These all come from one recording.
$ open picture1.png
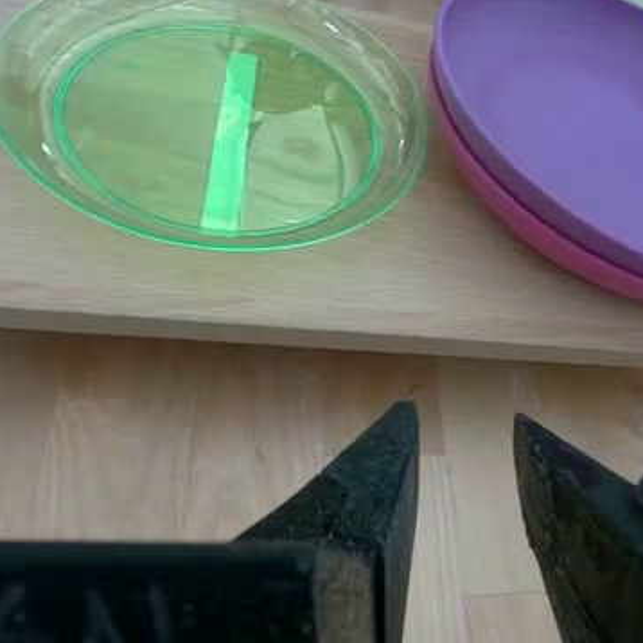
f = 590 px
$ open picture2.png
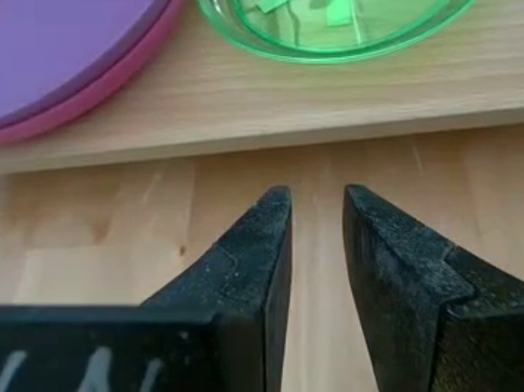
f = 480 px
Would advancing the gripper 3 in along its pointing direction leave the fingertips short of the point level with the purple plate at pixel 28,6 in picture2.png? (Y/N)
Y
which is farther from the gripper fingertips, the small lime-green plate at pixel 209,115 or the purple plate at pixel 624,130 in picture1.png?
The purple plate
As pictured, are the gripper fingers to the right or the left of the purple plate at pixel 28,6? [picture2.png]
Right
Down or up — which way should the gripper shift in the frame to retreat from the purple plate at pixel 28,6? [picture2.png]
Down
